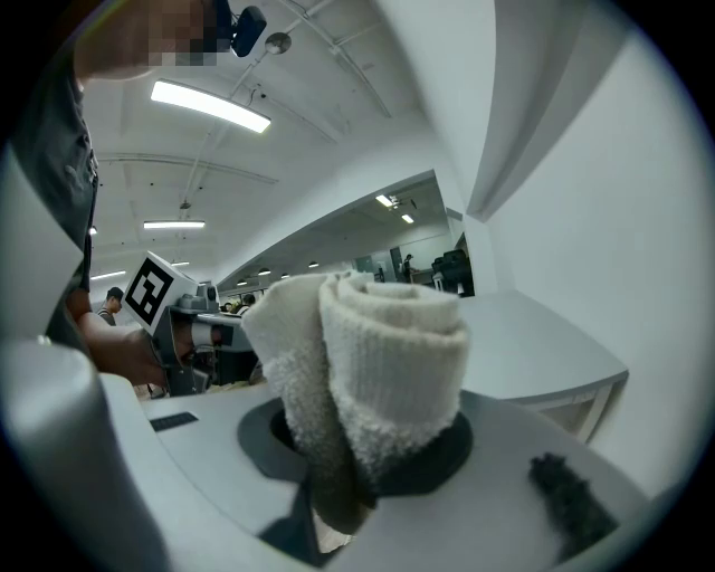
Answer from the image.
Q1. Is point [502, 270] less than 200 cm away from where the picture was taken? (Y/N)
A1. Y

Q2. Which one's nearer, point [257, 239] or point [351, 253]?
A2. point [257, 239]

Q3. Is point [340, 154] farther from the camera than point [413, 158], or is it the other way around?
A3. point [340, 154]

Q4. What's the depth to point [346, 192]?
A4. 228 cm

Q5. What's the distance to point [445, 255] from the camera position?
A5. 236 cm

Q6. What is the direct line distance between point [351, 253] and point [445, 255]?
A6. 433 cm

